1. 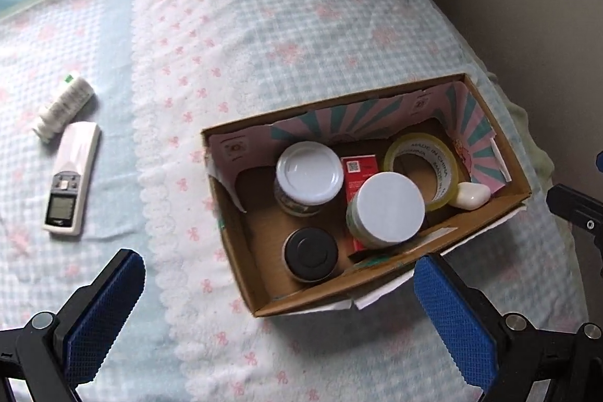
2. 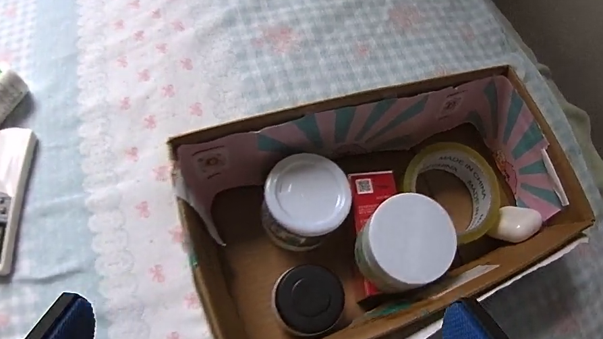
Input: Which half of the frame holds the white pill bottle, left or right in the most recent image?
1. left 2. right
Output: 1
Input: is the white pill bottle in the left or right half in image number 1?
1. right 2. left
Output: 2
